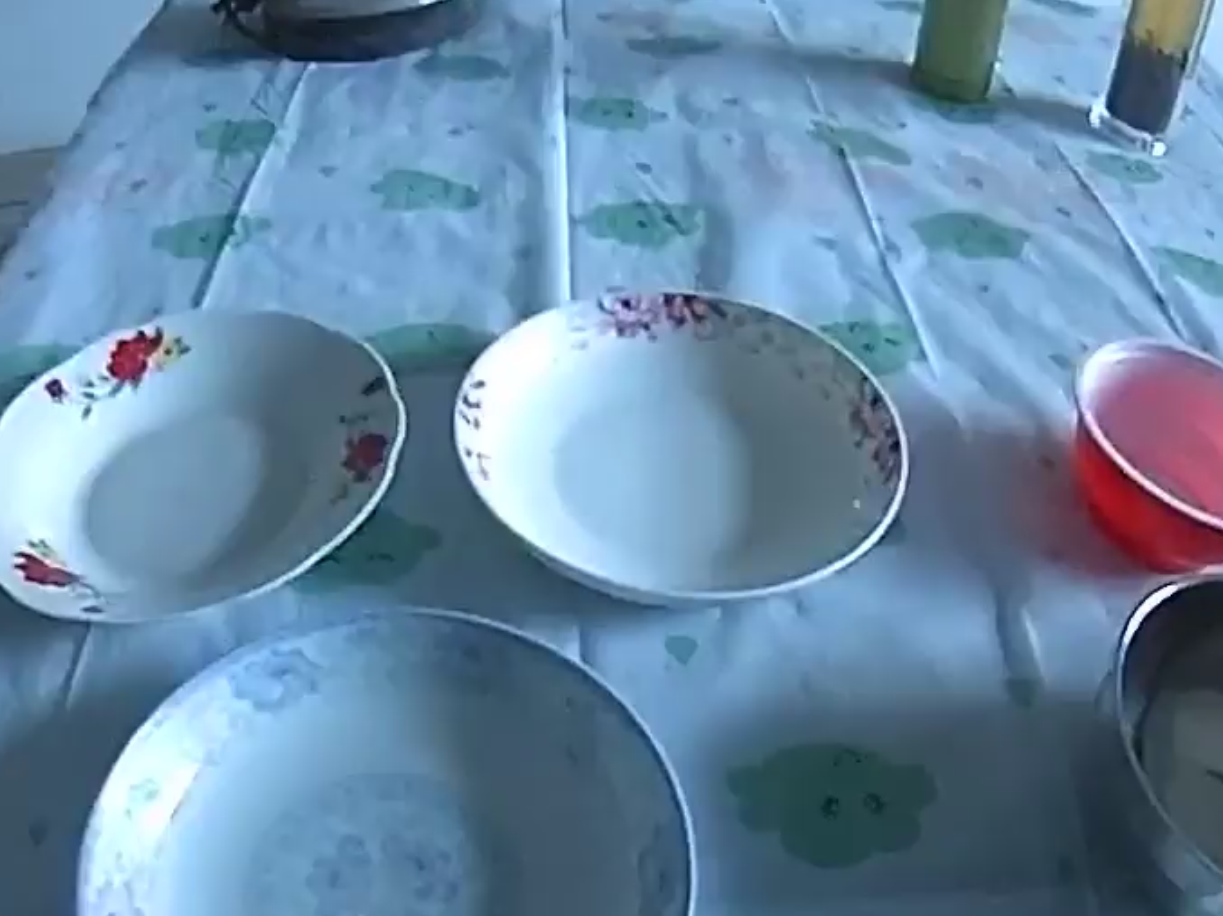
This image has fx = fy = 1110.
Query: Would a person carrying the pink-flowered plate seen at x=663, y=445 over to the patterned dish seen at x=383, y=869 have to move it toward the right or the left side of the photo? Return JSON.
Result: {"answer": "left"}
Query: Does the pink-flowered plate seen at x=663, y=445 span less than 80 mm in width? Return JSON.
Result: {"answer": false}
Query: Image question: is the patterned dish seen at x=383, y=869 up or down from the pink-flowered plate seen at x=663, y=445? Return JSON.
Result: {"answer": "down"}
